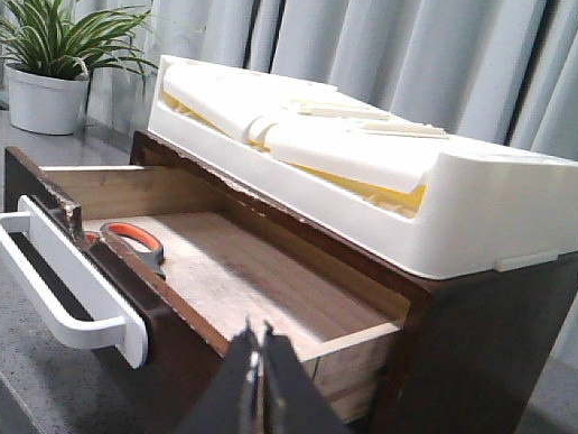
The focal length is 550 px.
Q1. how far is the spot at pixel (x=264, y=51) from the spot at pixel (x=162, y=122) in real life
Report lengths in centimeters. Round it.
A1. approximately 62 cm

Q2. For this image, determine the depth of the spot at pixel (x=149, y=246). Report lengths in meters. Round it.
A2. approximately 0.45 m

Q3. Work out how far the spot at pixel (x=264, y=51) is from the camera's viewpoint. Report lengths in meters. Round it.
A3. approximately 1.04 m

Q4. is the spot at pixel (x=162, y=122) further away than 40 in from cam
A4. no

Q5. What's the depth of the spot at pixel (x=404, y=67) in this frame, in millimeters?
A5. approximately 833 mm

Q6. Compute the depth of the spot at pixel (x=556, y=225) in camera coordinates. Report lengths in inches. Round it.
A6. approximately 15 in

